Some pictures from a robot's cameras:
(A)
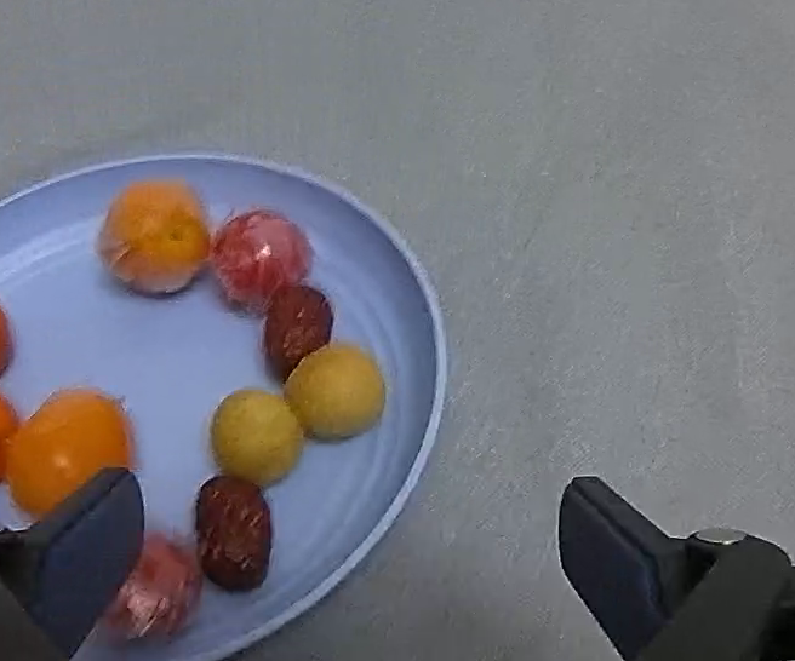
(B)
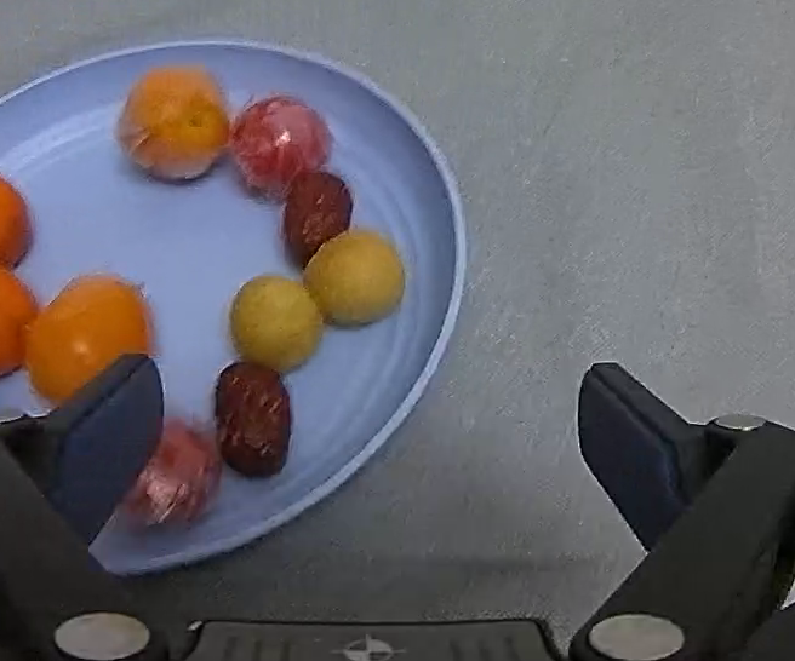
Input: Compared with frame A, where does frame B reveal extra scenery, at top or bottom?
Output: bottom
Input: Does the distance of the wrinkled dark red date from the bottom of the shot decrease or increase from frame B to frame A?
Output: decrease
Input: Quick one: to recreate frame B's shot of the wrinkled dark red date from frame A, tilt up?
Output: no
